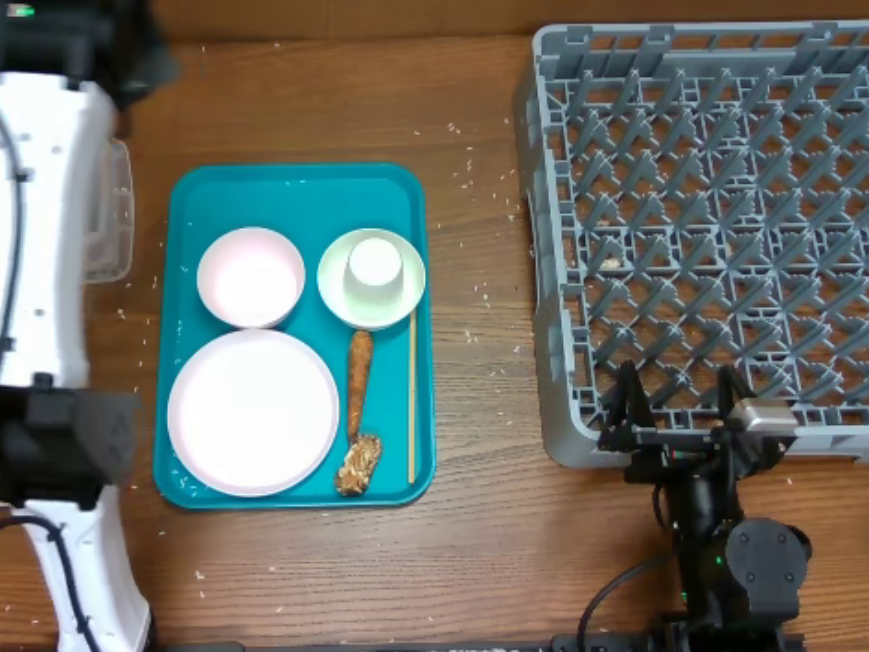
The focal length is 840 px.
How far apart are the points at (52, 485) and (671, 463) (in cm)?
47.1
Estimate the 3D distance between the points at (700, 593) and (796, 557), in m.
0.091
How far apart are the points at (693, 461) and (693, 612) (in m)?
0.137
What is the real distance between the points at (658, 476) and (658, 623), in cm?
12.8
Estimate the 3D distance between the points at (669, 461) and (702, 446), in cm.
3.3
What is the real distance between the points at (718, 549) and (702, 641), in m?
0.089
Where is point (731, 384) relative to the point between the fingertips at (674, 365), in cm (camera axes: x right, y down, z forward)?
4.8, 1.6, -0.7
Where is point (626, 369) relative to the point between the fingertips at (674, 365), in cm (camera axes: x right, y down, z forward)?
-4.9, 0.2, -1.9
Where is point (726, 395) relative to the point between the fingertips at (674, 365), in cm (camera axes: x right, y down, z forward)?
4.7, 2.6, 0.2
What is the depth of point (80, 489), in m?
0.536
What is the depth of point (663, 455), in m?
0.675
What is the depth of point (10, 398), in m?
0.531
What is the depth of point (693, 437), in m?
0.686
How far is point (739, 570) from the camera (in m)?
0.583
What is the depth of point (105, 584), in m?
0.608
